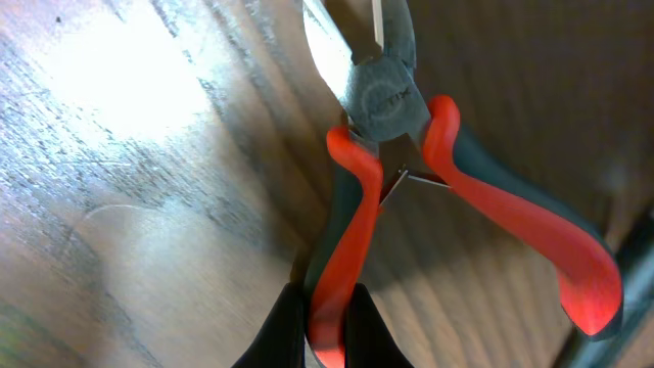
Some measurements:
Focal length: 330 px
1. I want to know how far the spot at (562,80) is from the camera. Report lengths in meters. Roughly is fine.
0.08 m.
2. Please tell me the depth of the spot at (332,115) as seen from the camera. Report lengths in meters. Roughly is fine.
0.07 m.
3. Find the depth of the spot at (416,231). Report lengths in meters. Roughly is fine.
0.09 m.
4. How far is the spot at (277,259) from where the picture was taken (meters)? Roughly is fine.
0.09 m.
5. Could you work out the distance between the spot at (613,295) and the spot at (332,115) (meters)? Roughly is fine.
0.08 m.
